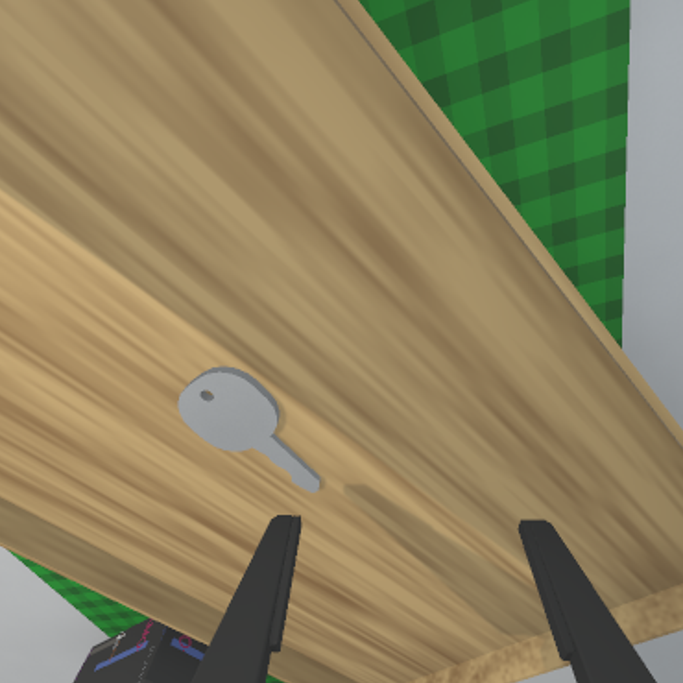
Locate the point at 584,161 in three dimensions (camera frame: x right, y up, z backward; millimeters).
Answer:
(53, 39, -95)

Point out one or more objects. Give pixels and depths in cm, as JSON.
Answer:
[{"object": "tray", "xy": [257, 216], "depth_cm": 10.4}, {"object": "key", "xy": [240, 419], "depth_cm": 13.0}]

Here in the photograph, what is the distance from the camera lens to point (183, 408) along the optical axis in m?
0.130

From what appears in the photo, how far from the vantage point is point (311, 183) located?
0.100m

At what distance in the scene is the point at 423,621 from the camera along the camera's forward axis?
179 mm

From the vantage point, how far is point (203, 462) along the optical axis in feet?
0.473

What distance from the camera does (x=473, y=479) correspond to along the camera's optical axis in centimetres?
13.7

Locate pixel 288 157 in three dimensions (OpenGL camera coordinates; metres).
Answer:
(-0.011, 0.039, -0.098)

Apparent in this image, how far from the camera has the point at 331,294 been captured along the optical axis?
0.366 feet

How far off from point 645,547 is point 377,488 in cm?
10.2

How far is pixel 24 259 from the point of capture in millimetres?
116

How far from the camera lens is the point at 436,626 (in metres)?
0.180
